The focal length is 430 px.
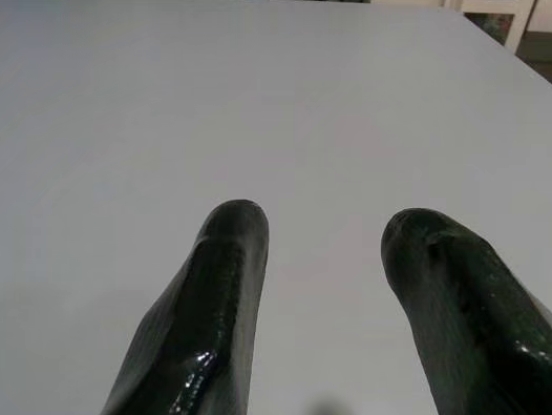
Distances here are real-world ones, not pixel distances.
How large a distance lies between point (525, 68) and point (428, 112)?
0.575 ft

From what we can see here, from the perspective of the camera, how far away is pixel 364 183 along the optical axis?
23.6 centimetres

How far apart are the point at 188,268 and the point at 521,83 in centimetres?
40.8

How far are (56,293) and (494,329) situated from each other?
0.16 m

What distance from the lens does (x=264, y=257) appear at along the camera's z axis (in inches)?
3.63

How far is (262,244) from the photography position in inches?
3.54

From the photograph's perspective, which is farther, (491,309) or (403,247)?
(403,247)

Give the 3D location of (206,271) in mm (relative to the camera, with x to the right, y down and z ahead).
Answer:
(-11, 10, 68)

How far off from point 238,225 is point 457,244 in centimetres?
4.0

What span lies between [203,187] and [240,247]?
0.523 feet

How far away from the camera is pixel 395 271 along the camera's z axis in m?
0.10

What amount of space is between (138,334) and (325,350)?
9.0 centimetres

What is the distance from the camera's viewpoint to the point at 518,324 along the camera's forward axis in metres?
0.06

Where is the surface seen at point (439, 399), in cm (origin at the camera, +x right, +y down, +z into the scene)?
(3.0, 3.6, 7.9)

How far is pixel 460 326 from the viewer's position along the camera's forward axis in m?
0.07

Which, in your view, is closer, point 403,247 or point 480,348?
point 480,348

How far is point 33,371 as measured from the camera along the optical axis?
0.14 meters

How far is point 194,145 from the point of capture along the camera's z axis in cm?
26.6

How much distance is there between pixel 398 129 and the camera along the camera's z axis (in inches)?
11.53

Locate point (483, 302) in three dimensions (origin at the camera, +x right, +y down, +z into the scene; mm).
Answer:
(31, 14, 63)
